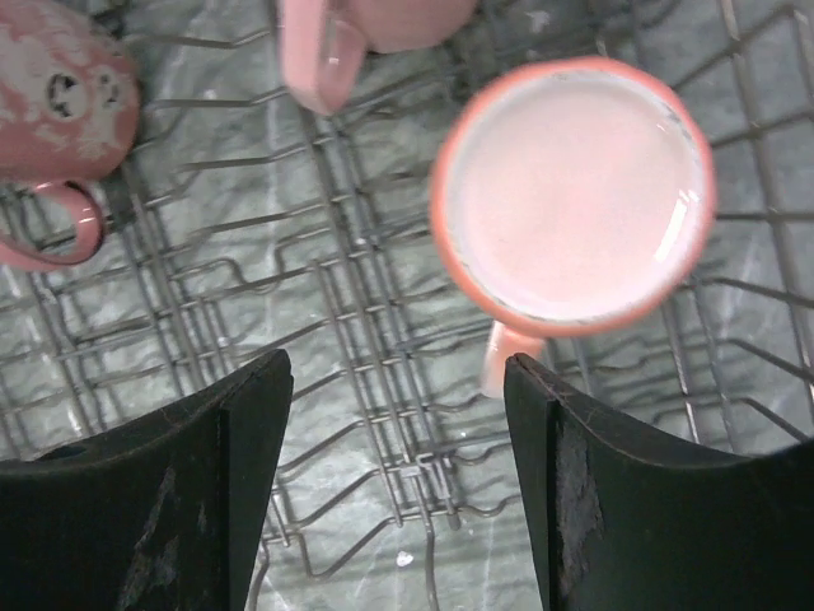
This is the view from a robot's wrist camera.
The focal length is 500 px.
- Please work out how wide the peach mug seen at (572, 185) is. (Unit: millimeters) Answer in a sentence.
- Width-wise, the peach mug seen at (572, 185) comes in at 78 millimeters.
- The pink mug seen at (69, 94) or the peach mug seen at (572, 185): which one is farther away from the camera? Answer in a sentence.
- Between the peach mug seen at (572, 185) and the pink mug seen at (69, 94), the one that lies farther from the camera is the pink mug.
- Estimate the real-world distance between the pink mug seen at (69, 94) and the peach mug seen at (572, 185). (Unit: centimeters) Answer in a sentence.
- The segment joining the pink mug seen at (69, 94) and the peach mug seen at (572, 185) has a length of 21.2 centimeters.
